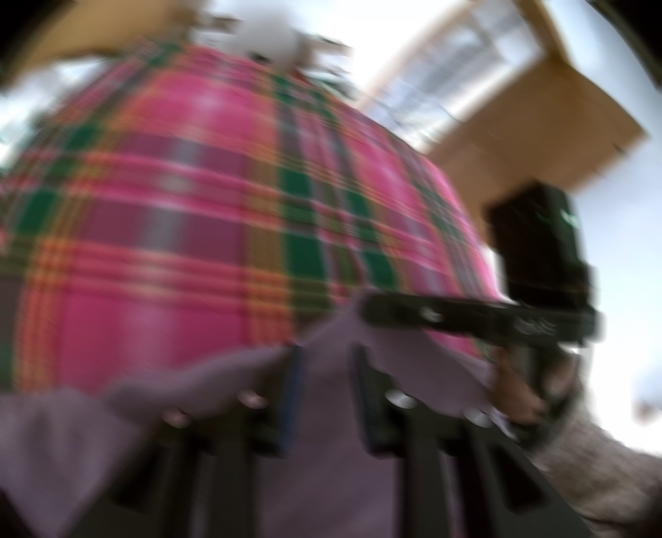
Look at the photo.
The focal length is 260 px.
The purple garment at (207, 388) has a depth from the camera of 9.6 cm.
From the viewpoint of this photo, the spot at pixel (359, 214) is 25.9 cm away.
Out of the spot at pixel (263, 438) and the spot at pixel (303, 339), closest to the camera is the spot at pixel (263, 438).
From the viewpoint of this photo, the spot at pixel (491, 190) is 127.1 cm away.
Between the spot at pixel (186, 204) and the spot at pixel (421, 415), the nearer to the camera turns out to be the spot at pixel (421, 415).
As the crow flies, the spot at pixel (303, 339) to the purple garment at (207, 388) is 5.6 cm.
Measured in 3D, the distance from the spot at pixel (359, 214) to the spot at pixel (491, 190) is 148.8 cm.
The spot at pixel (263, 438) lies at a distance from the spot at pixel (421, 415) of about 4.8 cm.
